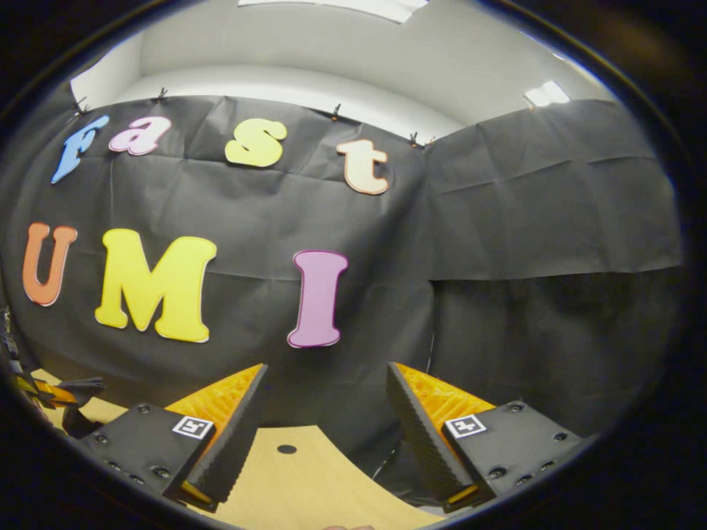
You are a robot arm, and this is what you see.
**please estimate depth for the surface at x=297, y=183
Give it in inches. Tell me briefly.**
From the lens, the surface at x=297, y=183 is about 27.1 inches away.

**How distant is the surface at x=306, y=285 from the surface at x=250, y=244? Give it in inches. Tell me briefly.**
The distance from the surface at x=250, y=244 to the surface at x=306, y=285 is 7.7 inches.

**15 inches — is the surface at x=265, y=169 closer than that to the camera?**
no

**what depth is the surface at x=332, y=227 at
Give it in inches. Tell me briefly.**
The depth of the surface at x=332, y=227 is 27.3 inches.

